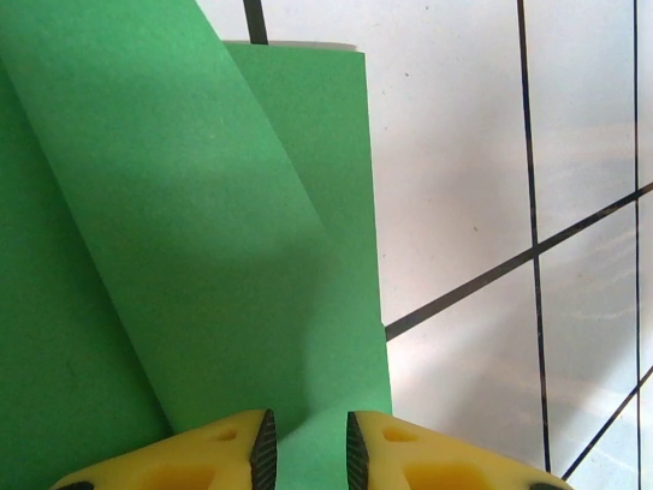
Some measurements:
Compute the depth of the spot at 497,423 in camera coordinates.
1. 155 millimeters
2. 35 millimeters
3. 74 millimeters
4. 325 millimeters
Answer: 1
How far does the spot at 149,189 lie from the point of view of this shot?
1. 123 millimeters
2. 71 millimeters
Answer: 2
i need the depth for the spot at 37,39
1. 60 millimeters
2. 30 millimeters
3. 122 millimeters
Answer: 1
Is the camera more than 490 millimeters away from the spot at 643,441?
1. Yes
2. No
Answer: 2
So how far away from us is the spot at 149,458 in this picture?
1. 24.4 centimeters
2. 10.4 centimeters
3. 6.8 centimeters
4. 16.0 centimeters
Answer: 3
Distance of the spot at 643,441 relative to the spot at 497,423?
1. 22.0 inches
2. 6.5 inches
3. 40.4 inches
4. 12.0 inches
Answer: 2
